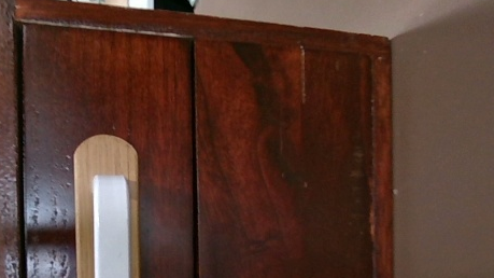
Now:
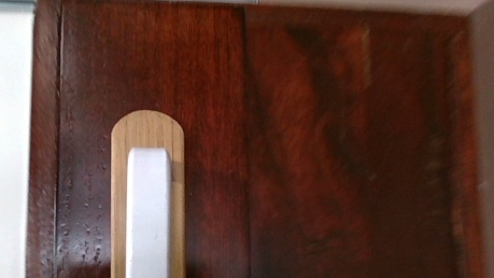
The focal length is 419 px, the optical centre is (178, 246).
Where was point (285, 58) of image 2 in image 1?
[232, 74]
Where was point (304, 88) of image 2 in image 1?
[248, 103]
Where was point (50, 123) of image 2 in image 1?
[9, 132]
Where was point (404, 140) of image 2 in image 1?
[332, 152]
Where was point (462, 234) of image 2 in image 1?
[376, 233]
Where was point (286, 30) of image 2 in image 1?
[233, 47]
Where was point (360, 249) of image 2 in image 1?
[293, 248]
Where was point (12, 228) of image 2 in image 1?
out of view
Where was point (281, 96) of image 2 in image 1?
[228, 110]
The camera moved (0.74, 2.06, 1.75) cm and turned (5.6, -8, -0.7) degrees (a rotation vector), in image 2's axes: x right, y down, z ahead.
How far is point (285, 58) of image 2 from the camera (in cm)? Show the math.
Same point in image 1: (232, 74)
Lens distortion: small
Corrected for the turn = (232, 74) rotated by (-5.6, 8, 0.7) degrees = (292, 117)
Parallax in y = 117 - 58 = 59 px
Pixels from centre = 117 - 246 = -129 px
Depth = (focal length * move down - pixels from centre * move ahead) / parallax = (419 * 2.06 - (-129) * 1.75) / 59 = (863.14 - (-225.75)) / 59 = 1088.89 / 59 = 18.5 cm
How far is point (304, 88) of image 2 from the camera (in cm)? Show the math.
Same point in image 1: (248, 103)
Lens distortion: small
Corrected for the turn = (248, 103) rotated by (-5.6, 8, 0.7) degrees = (309, 145)
Parallax in y = 145 - 88 = 57 px
Pixels from centre = 145 - 246 = -101 px
Depth = (focal length * move down - pixels from centre * move ahead) / parallax = (419 * 2.06 - (-101) * 1.75) / 57 = (863.14 - (-176.75)) / 57 = 1039.89 / 57 = 18.2 cm
